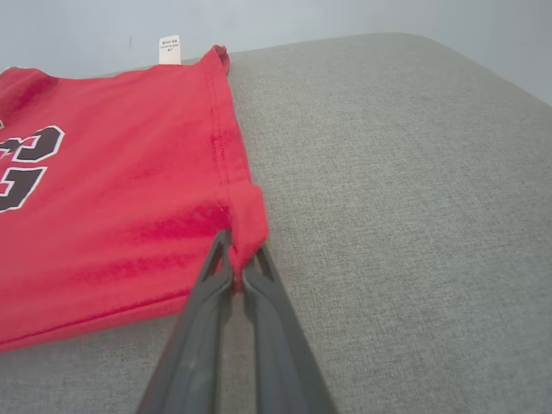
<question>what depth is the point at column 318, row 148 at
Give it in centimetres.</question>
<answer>20.1 centimetres.</answer>
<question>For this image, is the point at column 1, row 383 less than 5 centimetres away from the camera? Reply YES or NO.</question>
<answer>NO</answer>
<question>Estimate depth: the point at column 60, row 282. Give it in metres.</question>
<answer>Maybe 0.120 metres.</answer>
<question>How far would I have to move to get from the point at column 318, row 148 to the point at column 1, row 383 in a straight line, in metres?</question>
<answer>Straight line: 0.209 metres.</answer>
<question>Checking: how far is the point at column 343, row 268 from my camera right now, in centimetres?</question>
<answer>14.5 centimetres, roughly.</answer>
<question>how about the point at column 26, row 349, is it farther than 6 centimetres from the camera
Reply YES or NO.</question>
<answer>YES</answer>
